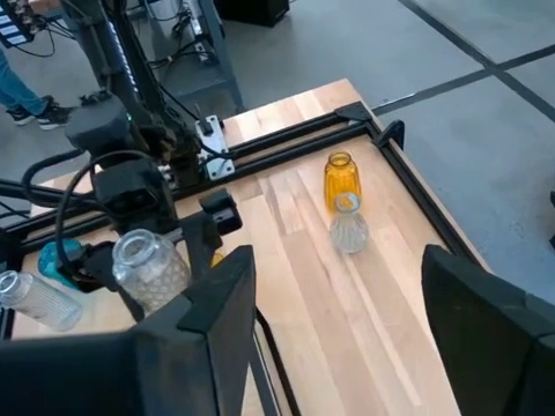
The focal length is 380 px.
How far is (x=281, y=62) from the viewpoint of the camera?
7.609 ft

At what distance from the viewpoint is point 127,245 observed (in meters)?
0.34

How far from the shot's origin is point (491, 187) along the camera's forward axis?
157.3 centimetres

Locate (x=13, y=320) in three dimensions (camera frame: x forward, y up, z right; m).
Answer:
(0.666, -0.192, -0.448)

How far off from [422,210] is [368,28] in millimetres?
2140

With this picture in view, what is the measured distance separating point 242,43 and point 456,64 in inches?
53.48

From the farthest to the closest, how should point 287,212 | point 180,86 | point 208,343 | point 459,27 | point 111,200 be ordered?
point 459,27 > point 180,86 > point 287,212 > point 111,200 > point 208,343

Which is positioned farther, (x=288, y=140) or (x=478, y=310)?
(x=288, y=140)

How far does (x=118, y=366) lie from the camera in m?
0.04

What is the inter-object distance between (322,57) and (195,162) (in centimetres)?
182.3

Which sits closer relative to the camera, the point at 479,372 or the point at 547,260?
the point at 479,372

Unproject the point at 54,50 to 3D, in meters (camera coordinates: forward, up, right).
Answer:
(2.985, 1.213, -1.705)

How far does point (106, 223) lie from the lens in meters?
0.74

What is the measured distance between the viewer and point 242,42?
8.321 ft

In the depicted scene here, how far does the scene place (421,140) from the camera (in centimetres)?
179.6

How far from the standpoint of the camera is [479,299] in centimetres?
7.0

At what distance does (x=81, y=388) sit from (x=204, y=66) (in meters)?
2.21

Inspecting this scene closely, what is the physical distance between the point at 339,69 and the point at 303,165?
1.64 metres

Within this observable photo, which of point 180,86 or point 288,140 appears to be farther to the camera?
point 180,86

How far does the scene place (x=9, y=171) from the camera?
2.27 meters

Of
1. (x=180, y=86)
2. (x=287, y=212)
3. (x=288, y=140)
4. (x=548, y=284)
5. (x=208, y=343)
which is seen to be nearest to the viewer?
(x=208, y=343)

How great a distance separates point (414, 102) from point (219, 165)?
154.5cm

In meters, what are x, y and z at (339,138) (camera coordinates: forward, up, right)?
(0.759, 0.142, 0.126)
